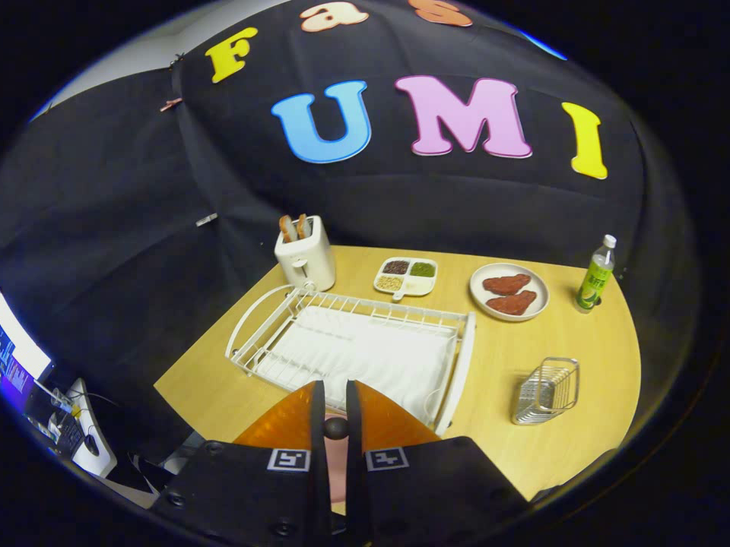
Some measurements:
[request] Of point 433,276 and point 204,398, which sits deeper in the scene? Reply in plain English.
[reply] Point 433,276 is further away.
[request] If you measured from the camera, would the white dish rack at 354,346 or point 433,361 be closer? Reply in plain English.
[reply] Point 433,361 is closer.
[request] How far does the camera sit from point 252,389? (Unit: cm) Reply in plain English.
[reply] Roughly 40.0 centimeters from the viewpoint.
